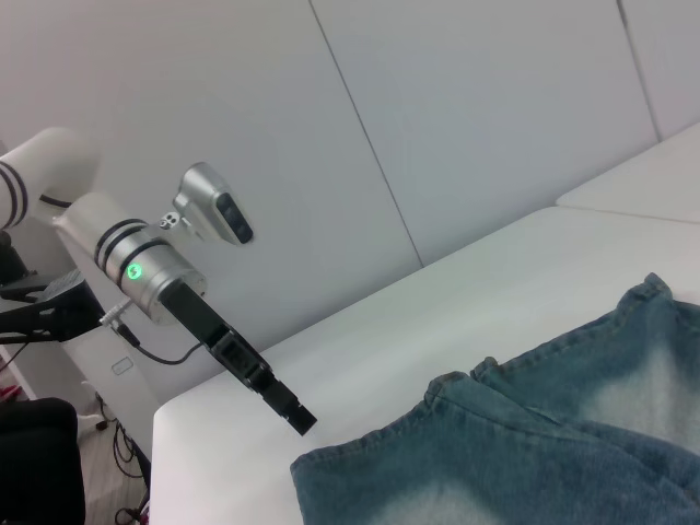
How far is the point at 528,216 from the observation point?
91.4 cm

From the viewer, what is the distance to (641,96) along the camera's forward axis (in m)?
0.942

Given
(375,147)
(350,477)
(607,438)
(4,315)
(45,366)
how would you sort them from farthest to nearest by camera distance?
1. (45,366)
2. (4,315)
3. (375,147)
4. (350,477)
5. (607,438)

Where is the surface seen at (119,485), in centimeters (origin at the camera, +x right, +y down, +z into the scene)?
(-82.5, 76.8, 232.3)

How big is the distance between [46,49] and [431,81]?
1.495ft

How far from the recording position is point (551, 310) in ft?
2.017

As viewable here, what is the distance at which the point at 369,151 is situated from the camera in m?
0.860

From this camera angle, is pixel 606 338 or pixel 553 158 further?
pixel 553 158

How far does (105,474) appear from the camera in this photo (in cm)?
246.9

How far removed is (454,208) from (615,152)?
0.252 m

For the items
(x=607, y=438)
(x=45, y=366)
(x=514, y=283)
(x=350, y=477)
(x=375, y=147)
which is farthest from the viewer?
(x=45, y=366)

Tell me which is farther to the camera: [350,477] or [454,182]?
[454,182]

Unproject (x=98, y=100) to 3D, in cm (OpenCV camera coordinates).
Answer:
(-29.5, -18.7, 76.3)

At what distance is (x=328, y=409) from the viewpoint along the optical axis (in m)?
0.622

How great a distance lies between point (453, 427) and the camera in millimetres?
479

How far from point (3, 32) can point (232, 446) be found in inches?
20.00

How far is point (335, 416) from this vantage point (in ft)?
1.983

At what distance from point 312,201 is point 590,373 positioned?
0.464 meters

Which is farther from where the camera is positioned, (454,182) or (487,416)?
(454,182)

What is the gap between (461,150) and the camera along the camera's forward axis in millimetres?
893

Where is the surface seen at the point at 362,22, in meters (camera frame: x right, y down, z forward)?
(0.006, -0.298, 0.821)

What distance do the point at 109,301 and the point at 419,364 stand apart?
406 millimetres

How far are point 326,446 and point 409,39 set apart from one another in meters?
0.529
